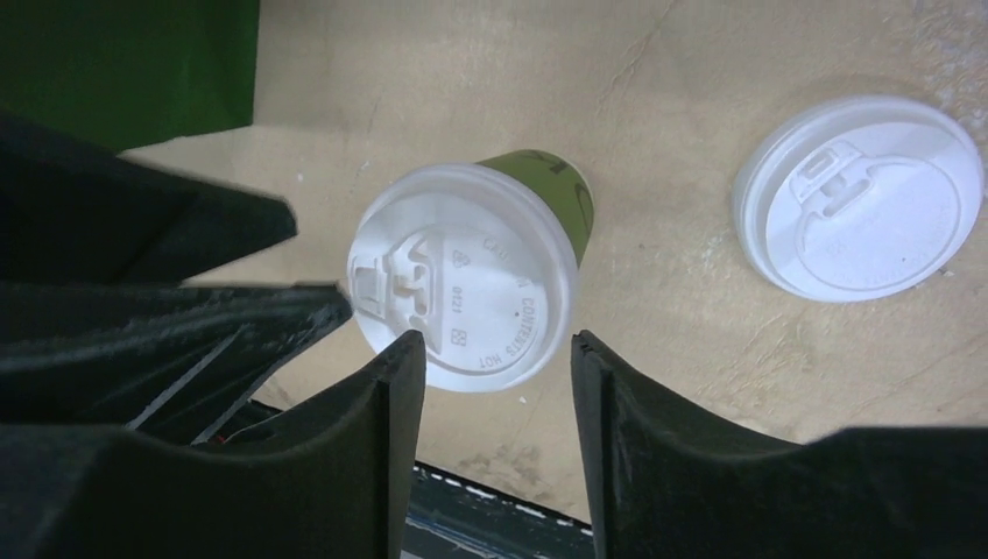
The side-to-side move that centers the gripper on the lid @ (859, 185) is 0.15 m right.
The estimated depth of the lid @ (859, 185) from the camera is 0.20 m.
